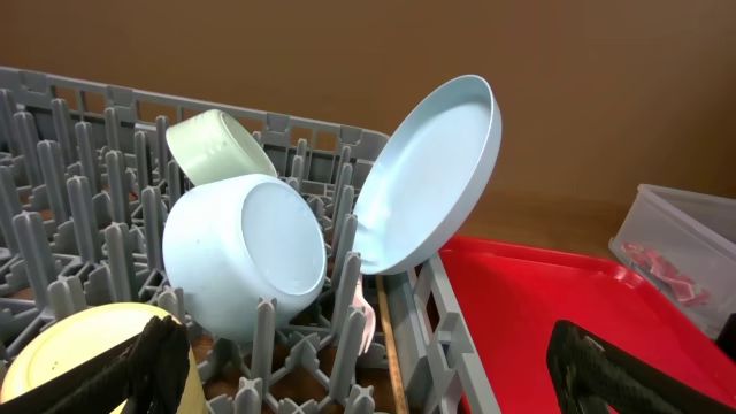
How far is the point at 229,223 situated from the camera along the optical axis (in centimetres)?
22.1

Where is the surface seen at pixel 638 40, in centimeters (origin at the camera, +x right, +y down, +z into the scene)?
(42.4, -26.3, 57.9)

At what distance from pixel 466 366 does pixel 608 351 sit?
0.416 ft

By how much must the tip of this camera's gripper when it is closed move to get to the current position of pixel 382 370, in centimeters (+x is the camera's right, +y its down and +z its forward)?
(1.1, 9.3, 19.4)

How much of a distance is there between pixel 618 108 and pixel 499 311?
18.70 inches

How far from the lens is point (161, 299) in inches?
7.75

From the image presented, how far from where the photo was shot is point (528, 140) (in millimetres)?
648

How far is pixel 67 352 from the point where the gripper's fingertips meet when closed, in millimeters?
116

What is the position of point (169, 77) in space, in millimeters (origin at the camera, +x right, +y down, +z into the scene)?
(-288, -189, 535)

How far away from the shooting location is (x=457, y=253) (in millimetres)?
458

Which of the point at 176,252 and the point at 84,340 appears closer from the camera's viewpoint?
the point at 84,340

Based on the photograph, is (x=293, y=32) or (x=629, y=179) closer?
(x=293, y=32)

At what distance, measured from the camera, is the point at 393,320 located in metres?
0.314

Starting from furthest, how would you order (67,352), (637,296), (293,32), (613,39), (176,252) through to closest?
(613,39)
(293,32)
(637,296)
(176,252)
(67,352)

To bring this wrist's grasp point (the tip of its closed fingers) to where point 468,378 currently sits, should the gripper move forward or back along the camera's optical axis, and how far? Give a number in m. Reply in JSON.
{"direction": "forward", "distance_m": 0.089}

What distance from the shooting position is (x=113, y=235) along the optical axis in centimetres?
23.7

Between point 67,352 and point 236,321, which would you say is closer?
point 67,352

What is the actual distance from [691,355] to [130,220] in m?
0.582

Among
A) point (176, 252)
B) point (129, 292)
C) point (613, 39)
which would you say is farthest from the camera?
point (613, 39)

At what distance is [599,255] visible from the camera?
1.760 ft

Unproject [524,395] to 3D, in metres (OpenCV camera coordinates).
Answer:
(0.126, 0.151, 0.300)

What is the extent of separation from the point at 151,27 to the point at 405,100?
370 millimetres

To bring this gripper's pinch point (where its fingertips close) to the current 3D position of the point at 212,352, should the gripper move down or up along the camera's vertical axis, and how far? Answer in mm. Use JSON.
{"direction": "down", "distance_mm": 63}

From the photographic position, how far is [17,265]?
271 mm

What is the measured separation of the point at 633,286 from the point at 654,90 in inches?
14.41

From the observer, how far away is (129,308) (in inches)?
6.13

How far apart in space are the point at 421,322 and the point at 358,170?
278 mm
